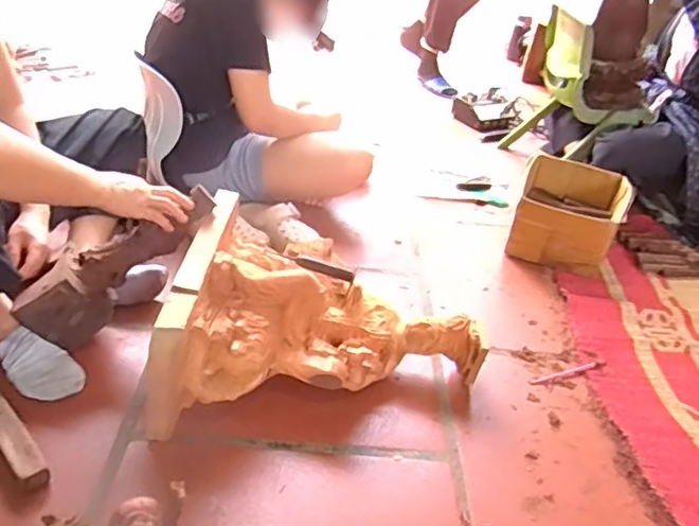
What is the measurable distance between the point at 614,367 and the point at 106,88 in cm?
191.1

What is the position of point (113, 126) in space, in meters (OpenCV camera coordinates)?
(-0.492, -0.284, 1.269)

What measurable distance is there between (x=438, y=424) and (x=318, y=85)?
4.413 feet

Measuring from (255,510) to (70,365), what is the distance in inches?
15.41

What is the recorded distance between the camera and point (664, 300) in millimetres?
1354

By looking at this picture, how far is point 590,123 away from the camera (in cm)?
168.5

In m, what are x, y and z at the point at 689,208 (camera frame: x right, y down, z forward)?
(0.925, -0.148, 1.651)

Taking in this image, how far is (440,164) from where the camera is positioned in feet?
6.115

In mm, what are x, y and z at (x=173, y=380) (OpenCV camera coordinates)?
(-248, 165, 854)

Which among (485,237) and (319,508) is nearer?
(319,508)

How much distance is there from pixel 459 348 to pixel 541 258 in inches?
18.70

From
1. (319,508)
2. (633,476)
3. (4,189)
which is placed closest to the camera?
(4,189)

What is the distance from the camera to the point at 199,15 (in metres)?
1.353

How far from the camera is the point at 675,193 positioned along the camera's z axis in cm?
165.5

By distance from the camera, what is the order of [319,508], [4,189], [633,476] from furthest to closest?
[633,476] → [319,508] → [4,189]

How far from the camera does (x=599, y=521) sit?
879 millimetres

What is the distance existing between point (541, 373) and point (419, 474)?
352 mm

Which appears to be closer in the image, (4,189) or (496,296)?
(4,189)

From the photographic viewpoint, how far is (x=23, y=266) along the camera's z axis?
1.004 meters

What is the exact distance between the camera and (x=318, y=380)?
0.952m

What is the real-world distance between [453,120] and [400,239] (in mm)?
850

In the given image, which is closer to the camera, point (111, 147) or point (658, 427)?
point (658, 427)

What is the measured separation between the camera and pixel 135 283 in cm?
113.6
